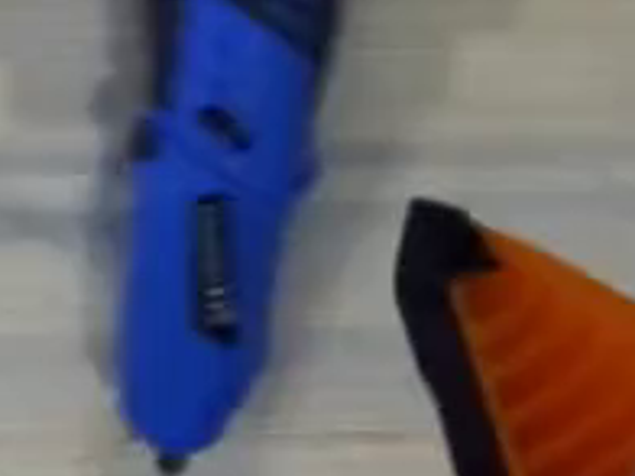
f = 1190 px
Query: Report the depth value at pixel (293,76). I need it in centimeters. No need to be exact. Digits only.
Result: 32
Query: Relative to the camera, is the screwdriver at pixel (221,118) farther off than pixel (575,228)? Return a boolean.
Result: false
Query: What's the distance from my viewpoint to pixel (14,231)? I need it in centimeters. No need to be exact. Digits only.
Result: 36
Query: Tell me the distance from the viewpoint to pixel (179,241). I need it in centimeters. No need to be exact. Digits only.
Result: 33
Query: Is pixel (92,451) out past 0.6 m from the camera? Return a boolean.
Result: false
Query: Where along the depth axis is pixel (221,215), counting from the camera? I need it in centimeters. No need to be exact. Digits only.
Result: 33
